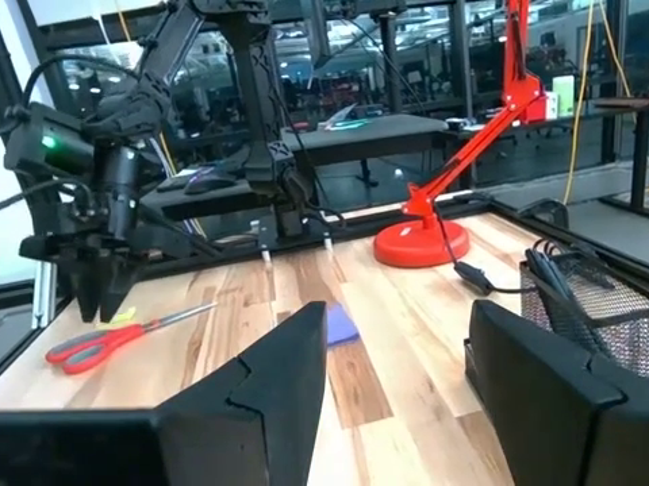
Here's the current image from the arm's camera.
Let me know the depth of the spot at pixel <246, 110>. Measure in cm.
70 cm or so.
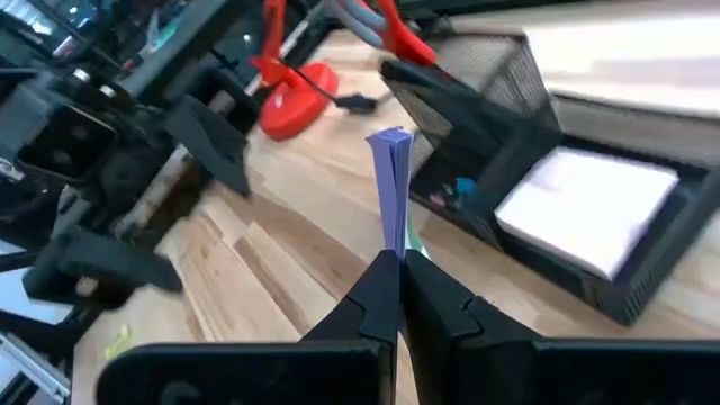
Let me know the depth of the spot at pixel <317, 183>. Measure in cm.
45 cm or so.
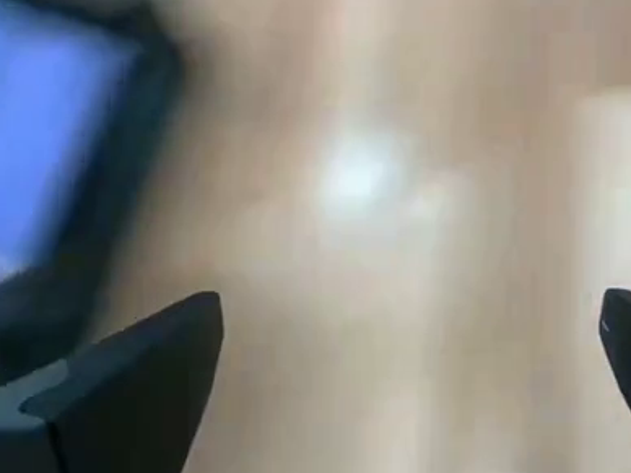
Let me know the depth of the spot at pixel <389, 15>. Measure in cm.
19 cm or so.
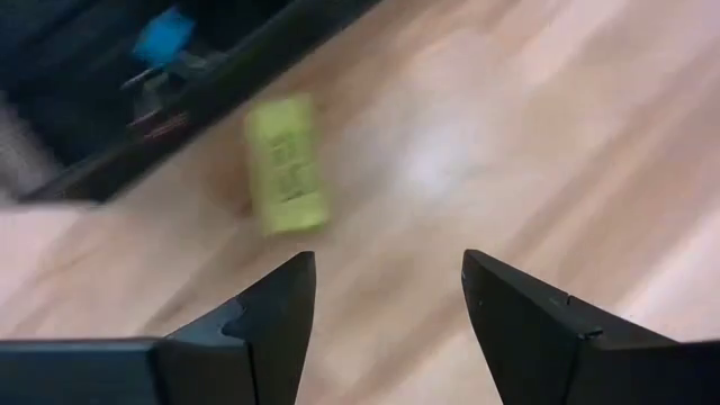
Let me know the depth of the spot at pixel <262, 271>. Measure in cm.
14 cm or so.
